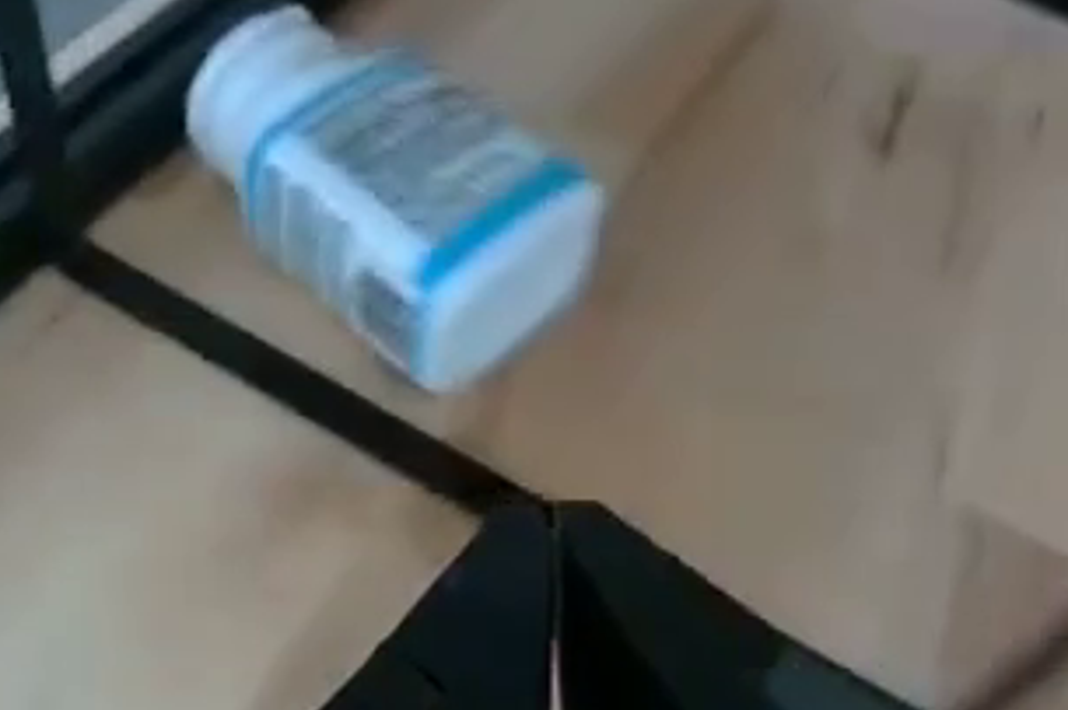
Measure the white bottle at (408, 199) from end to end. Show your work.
True span ≈ 9.3 cm
Edges: (222, 38), (548, 320)
Apparent span = √((548 - 222)² + (320 - 38)²) = 431 px
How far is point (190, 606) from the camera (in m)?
0.205
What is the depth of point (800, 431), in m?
0.244
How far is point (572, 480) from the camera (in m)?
0.230
